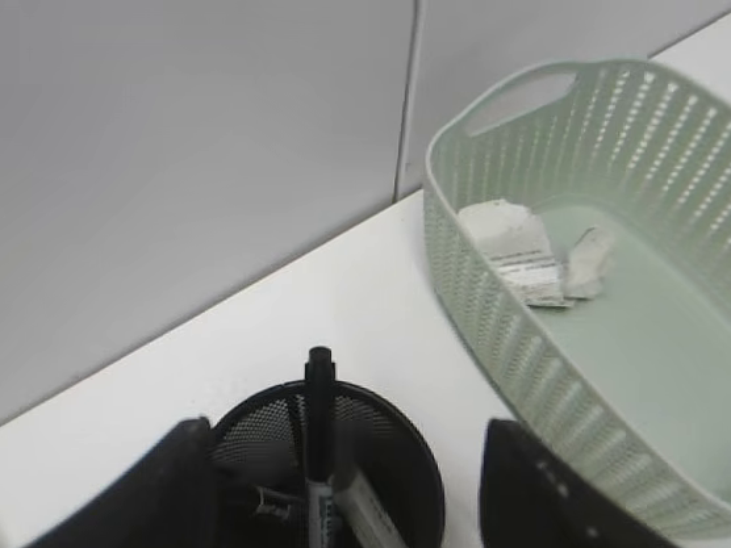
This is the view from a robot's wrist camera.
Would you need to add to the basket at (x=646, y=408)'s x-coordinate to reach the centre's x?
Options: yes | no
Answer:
no
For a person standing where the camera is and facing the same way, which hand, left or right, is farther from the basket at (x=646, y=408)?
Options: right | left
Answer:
left
